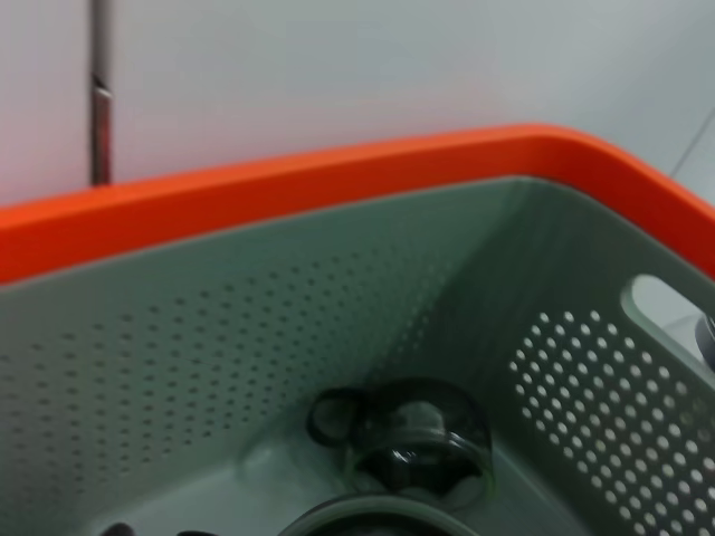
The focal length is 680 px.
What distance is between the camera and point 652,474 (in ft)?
1.097

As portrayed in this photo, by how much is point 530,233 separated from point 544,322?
0.051 m

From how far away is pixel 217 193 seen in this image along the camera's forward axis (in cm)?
22.5

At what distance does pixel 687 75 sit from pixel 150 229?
327mm

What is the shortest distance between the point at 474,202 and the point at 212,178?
13.6 cm

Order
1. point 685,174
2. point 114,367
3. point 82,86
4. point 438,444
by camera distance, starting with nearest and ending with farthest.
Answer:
point 82,86 < point 114,367 < point 438,444 < point 685,174

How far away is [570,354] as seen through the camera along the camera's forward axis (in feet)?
1.162

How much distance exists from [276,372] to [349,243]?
0.257 ft

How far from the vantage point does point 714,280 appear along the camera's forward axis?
0.288m

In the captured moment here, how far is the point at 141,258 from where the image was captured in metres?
0.224

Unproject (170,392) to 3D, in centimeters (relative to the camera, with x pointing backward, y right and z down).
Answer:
(-28.4, -7.5, 5.0)

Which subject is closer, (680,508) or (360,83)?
(360,83)

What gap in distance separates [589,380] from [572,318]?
0.032 m

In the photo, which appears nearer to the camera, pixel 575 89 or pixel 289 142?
pixel 289 142

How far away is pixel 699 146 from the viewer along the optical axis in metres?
0.471

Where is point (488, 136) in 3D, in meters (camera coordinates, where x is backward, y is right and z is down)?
(-0.290, 0.059, -0.058)

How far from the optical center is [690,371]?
1.008ft

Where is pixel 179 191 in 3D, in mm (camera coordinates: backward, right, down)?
(-216, -54, -26)

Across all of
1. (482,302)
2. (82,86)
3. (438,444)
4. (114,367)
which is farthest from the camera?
(482,302)

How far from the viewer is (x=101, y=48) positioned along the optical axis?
0.648ft

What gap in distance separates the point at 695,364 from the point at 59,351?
0.870 feet

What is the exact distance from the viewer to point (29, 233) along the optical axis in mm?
195

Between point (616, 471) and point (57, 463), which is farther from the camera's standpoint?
point (616, 471)
